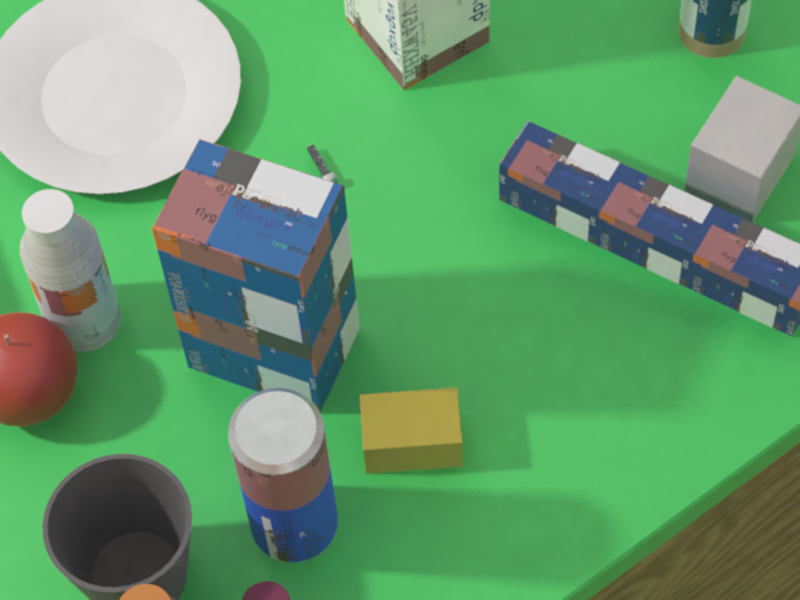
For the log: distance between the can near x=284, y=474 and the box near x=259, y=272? Around 0.11 metres.
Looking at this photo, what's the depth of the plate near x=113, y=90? 1.47 metres from the camera.
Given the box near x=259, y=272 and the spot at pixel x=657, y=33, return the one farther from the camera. The spot at pixel x=657, y=33, I'd say.
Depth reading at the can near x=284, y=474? 1.18 metres from the camera.
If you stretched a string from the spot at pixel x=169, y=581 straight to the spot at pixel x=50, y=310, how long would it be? Somewhere around 0.20 metres.
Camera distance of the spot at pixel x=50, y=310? Around 1.33 metres.
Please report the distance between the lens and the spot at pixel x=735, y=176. The spot at pixel x=735, y=176 sits about 1.37 metres away.
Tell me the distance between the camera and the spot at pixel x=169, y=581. Close to 1.23 metres.
